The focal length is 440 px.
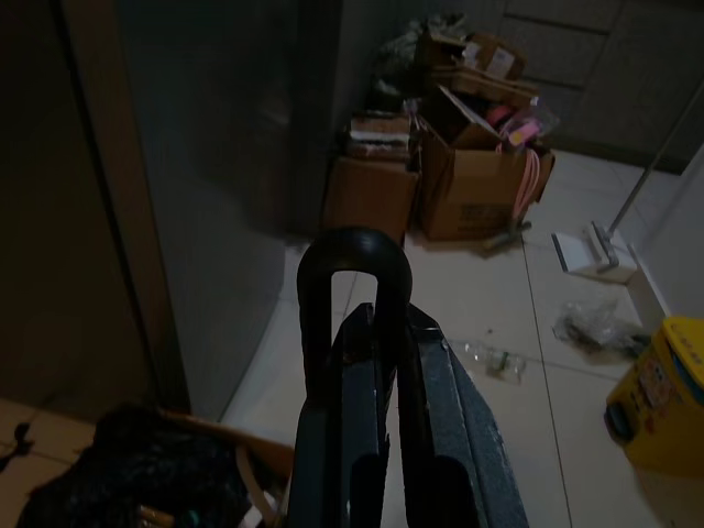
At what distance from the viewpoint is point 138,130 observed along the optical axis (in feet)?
1.442

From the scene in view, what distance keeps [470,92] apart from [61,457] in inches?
56.80

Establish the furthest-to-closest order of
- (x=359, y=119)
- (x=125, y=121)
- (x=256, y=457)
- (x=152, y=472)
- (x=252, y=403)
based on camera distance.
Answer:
(x=359, y=119) → (x=252, y=403) → (x=256, y=457) → (x=152, y=472) → (x=125, y=121)

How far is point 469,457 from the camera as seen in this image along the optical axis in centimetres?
6.6

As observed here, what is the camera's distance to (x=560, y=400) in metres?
1.100

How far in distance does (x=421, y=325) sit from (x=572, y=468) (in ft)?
3.580

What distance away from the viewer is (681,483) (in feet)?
3.193

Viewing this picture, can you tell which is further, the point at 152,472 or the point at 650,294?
the point at 650,294

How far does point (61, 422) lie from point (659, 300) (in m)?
1.575

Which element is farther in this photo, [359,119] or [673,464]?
[359,119]

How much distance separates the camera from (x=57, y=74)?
0.419m

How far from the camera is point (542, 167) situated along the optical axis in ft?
4.602

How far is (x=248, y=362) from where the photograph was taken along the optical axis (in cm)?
104.0

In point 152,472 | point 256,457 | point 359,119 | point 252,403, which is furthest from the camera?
point 359,119

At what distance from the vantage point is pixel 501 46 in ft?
4.641

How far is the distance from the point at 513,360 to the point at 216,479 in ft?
2.656

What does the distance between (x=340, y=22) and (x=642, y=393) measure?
1.100 metres

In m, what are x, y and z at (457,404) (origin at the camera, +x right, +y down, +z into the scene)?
(0.018, 0.024, 0.074)

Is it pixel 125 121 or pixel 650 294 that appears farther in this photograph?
pixel 650 294

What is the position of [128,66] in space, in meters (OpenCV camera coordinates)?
(-0.206, -0.179, 0.403)

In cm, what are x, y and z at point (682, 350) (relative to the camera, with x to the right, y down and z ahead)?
(67.3, 18.1, 88.9)

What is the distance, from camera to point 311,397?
7.7 centimetres

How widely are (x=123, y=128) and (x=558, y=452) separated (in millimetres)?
1056
